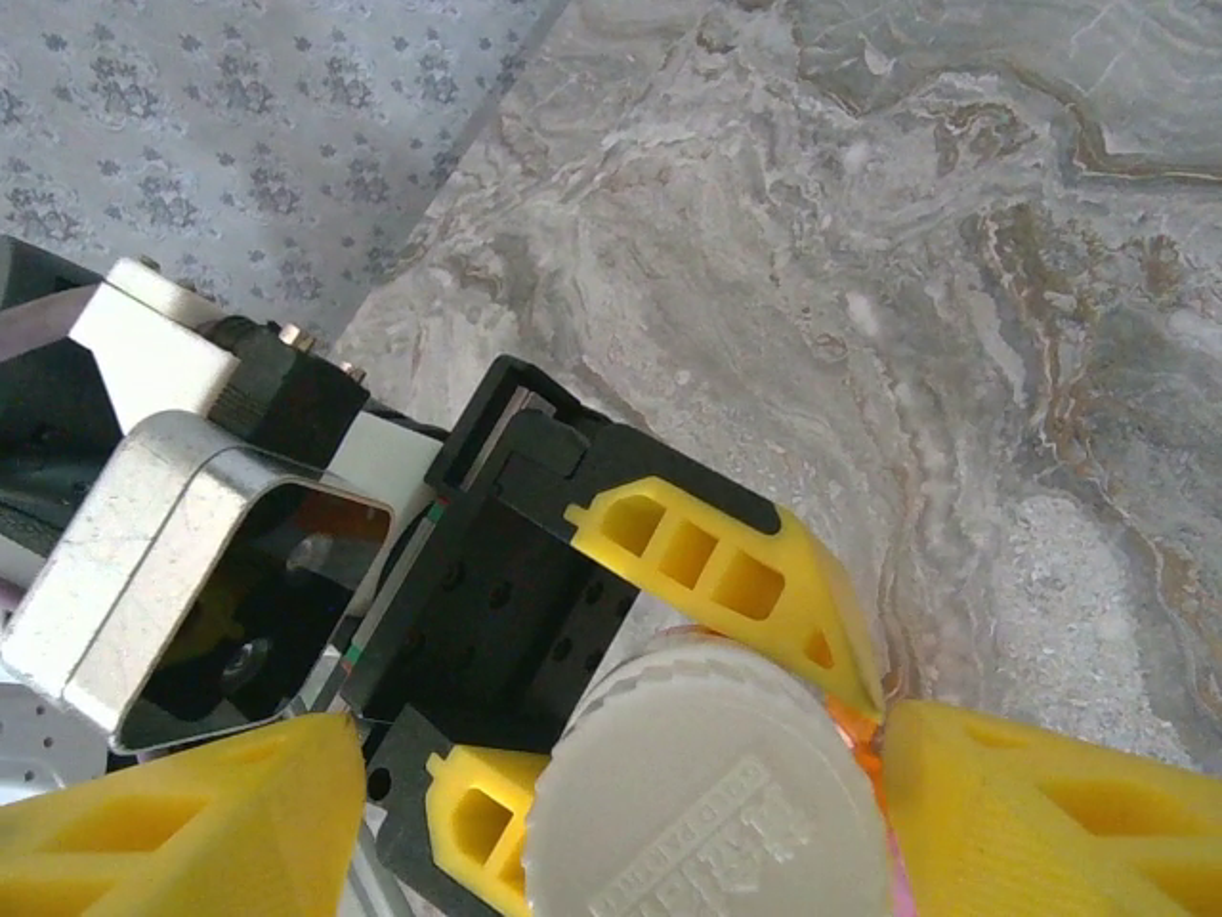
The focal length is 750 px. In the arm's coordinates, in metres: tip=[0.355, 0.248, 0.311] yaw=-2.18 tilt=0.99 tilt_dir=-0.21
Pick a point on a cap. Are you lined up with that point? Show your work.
Cap: pixel (707, 814)
Where the gripper would land if it went straight down: (622, 741)
Gap right in the picture: about 0.014 m
Gap up in the picture: about -0.009 m
Picture right, in the arm's axes = (cos(yaw), sin(yaw)) = (cos(-2.18), sin(-2.18)) = (-0.572, -0.820)
Picture up, in the arm's axes = (-sin(yaw), cos(yaw)) = (0.820, -0.572)
Move = gap right * picture right + gap up * picture up = 0.014 * (-0.572, -0.820) + (-0.009) * (0.820, -0.572) = (-0.015, -0.006) m
New position = tip + move = (0.355, 0.248) + (-0.015, -0.006) = (0.340, 0.242) m
Distance to move = sqrt((-0.015)^2 + (-0.006)^2) = 0.016 m
Lined up (within 0.02 m)? 0.016 < 0.02, so yes
